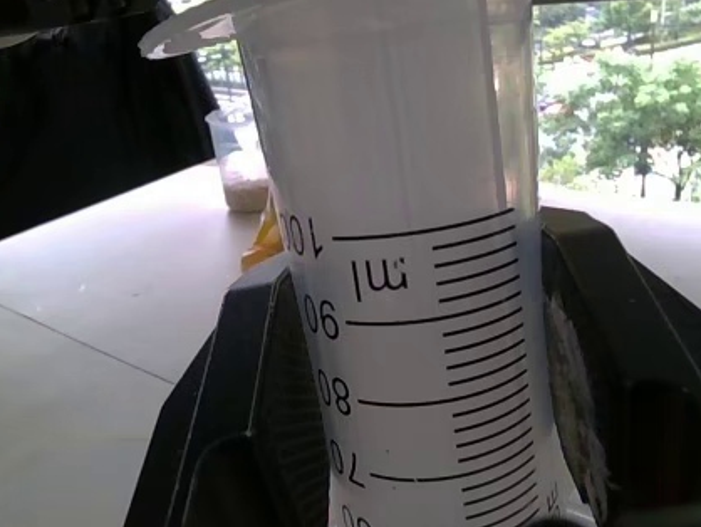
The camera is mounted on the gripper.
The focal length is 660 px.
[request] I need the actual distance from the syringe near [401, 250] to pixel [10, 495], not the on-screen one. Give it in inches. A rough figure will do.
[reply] 13 inches.
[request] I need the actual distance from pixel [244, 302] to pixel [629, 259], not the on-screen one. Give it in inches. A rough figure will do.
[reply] 2 inches.
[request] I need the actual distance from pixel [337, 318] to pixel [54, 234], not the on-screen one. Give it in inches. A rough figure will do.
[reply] 26 inches.
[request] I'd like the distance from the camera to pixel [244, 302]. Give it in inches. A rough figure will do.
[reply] 3 inches.
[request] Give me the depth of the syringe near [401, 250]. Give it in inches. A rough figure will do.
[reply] 3 inches.
